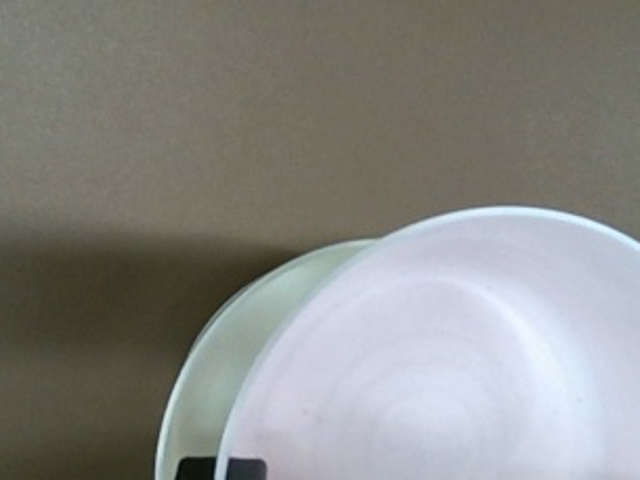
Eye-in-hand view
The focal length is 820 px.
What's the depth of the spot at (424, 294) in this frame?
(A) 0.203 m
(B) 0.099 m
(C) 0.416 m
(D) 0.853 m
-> A
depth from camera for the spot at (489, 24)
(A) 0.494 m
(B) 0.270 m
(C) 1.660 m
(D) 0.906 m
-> B
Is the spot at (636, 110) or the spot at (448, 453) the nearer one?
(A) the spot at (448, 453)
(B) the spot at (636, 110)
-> A
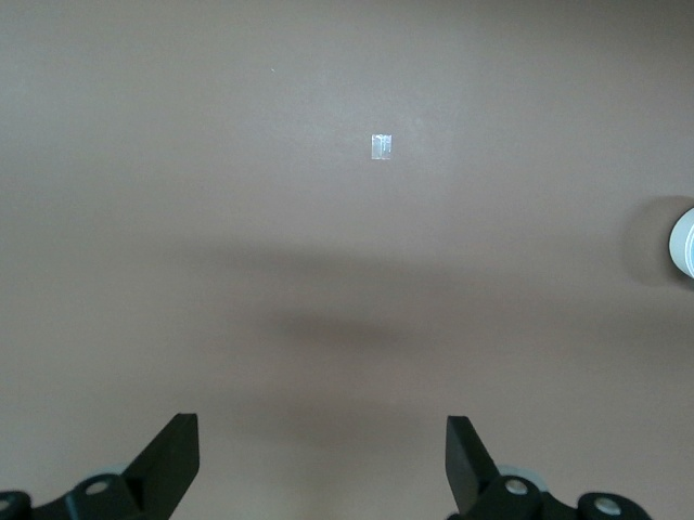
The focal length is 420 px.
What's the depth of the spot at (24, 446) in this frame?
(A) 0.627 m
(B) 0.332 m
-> A
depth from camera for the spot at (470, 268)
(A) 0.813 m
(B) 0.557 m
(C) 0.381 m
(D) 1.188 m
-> B
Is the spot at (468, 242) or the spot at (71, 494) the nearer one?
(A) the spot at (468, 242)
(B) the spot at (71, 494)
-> B
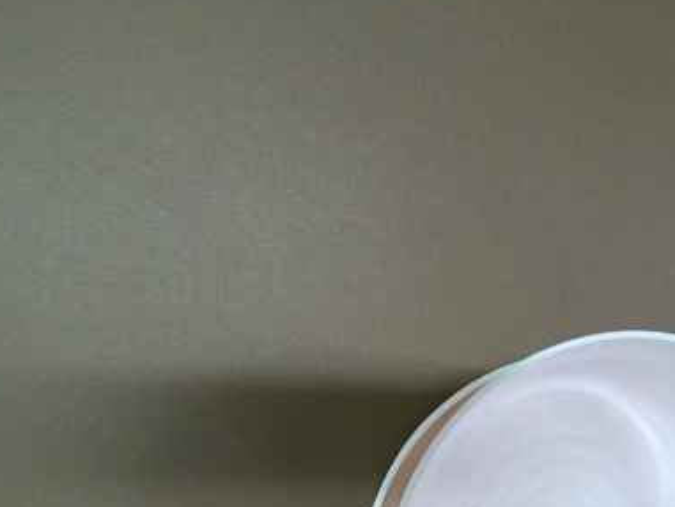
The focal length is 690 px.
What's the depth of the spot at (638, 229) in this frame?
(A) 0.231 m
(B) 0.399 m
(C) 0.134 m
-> A
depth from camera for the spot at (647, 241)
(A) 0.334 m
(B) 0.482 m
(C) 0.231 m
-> C
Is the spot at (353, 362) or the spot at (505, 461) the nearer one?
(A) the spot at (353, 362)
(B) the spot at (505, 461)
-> B
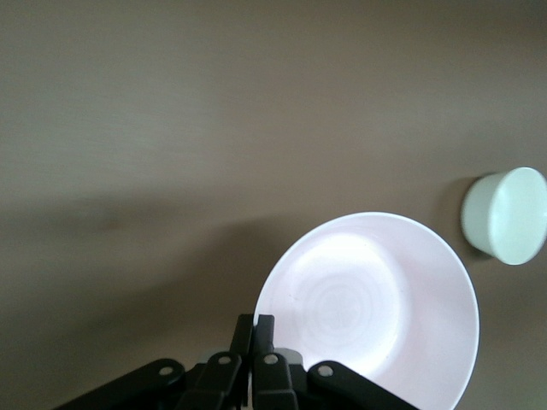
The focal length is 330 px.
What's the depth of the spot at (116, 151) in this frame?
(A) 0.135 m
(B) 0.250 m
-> B
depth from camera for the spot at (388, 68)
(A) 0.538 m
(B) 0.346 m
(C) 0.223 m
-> B
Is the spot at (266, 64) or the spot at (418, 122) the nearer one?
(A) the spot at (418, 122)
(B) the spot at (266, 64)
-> B
